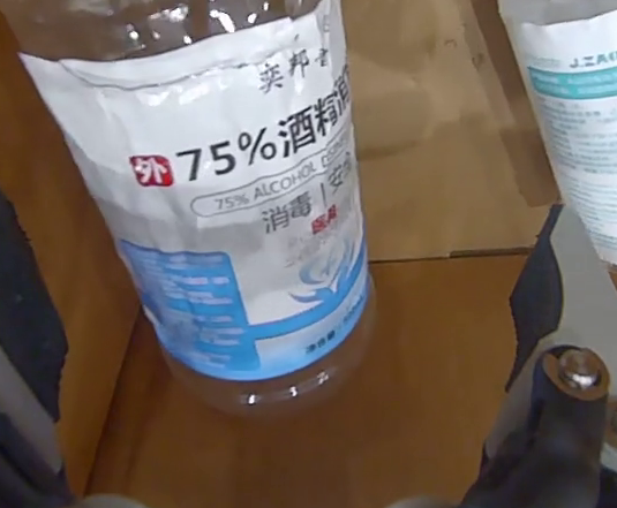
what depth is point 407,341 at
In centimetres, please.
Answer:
about 19.4 centimetres
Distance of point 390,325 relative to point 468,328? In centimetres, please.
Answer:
about 2.6 centimetres
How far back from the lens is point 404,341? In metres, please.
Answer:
about 0.194 metres
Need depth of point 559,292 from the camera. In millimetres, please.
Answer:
about 104 millimetres
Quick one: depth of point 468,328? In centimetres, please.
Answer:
about 19.5 centimetres
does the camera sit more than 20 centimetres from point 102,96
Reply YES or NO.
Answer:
NO
